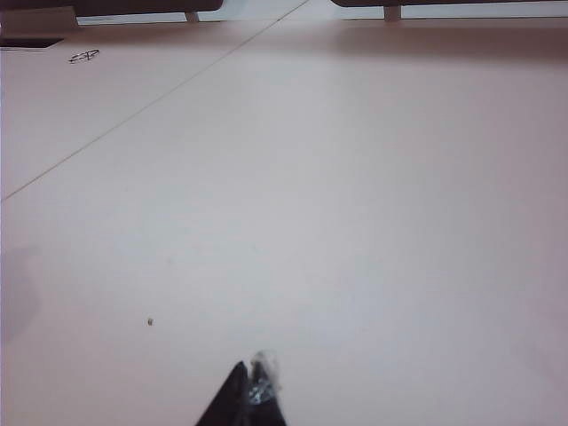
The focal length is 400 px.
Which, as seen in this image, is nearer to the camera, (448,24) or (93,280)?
(93,280)

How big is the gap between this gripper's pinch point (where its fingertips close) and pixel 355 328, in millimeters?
132

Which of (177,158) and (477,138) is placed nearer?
(477,138)

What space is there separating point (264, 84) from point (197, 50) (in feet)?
0.713

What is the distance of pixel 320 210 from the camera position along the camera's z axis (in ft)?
0.968

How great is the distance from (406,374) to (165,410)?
0.120 m

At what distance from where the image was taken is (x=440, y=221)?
26.4cm

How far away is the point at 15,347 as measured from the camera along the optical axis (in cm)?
25.1

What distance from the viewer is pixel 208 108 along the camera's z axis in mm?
470

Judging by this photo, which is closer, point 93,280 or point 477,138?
point 93,280

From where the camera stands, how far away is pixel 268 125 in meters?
0.410

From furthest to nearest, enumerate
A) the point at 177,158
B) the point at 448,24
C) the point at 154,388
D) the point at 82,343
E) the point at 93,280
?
the point at 448,24 > the point at 177,158 > the point at 93,280 > the point at 82,343 > the point at 154,388

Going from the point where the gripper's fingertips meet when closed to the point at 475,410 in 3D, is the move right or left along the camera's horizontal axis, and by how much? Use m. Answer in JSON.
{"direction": "right", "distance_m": 0.090}

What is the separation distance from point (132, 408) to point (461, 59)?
1.451 ft

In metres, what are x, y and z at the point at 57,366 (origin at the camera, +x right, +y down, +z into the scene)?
(-0.134, 0.090, 0.235)

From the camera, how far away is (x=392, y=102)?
39.8 cm

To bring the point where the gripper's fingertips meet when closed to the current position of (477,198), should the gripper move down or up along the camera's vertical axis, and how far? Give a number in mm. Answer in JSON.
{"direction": "up", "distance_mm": 46}

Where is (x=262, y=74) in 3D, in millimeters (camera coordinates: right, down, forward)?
(-34, -174, 515)

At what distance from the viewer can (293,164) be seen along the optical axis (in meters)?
0.347

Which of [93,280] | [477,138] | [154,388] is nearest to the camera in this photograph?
[154,388]

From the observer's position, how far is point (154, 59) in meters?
0.646

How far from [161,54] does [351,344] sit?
2.000 ft

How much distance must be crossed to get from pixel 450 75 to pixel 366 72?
91 mm

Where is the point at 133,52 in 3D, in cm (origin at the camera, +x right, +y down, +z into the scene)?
(-26.9, -27.5, 70.1)

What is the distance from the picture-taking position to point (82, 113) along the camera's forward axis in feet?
1.749

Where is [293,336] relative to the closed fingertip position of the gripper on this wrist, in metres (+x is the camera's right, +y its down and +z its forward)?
(0.011, 0.031, 0.124)

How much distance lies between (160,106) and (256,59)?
15.5 centimetres
